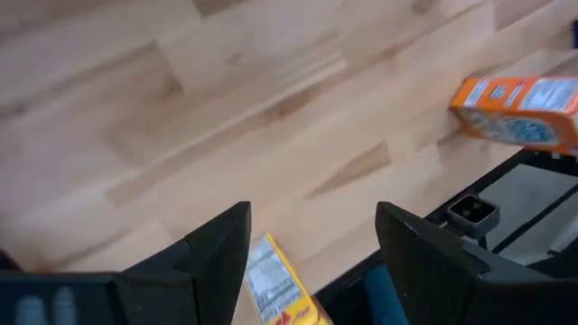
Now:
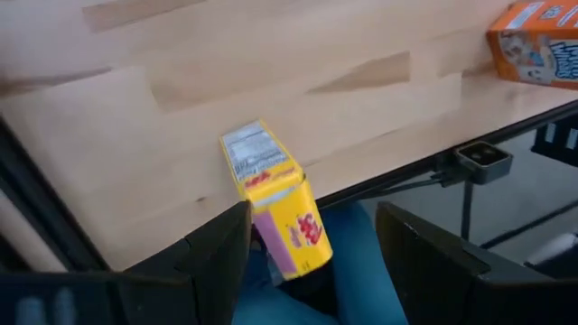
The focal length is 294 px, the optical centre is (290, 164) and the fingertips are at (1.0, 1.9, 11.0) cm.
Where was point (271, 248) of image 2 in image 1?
out of view
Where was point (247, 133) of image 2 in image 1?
[259, 253]
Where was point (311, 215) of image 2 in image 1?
out of view
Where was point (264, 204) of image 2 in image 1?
out of view
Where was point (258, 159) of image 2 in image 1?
[276, 294]
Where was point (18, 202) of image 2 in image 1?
out of view
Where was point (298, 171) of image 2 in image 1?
[313, 313]
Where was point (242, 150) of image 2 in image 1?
[259, 280]
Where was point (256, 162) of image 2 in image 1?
[274, 299]
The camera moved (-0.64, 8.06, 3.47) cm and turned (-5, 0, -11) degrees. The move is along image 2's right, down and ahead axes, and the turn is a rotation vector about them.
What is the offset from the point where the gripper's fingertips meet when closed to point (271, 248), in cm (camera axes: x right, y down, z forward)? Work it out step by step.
Same point in image 1: out of view, so can't triangulate
Depth by eye: about 18.7 cm
Right of the camera = (x - centre x) * depth / focal length = (271 - 290) * 18.7 / 294 = -1.2 cm
Down from the camera = (y - centre y) * depth / focal length = (248 - 164) * 18.7 / 294 = 5.3 cm
Offset = (right, down, depth) - fingertips = (-1.2, 5.3, 18.7) - (1.0, 1.9, 11.0) = (-2.2, 3.4, 7.7) cm
Would the fingertips close on that exact spot? no
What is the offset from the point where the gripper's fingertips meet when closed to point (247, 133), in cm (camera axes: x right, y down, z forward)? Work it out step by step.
Same point in image 1: (259, 253)
Lens distortion: small
Corrected for the turn = (259, 253) rotated by (5, 0, 11) degrees = (246, 218)
Shift in y = 218 - 133 = 85 px
Pixels from centre = 218 - 164 = 54 px
Depth = (focal length * move down - pixels from centre * move ahead) / shift = (294 * 8.06 - 54 * 3.47) / 85 = (2369.64 - 187.38) / 85 = 2182.26 / 85 = 25.7 cm
Right of the camera = (x - centre x) * depth / focal length = (247 - 290) * 25.7 / 294 = -3.8 cm
Down from the camera = (y - centre y) * depth / focal length = (133 - 164) * 25.7 / 294 = -2.7 cm
Offset = (right, down, depth) - fingertips = (-3.8, -2.7, 25.7) - (1.0, 1.9, 11.0) = (-4.8, -4.6, 14.7) cm
Would the fingertips close on that exact spot? no
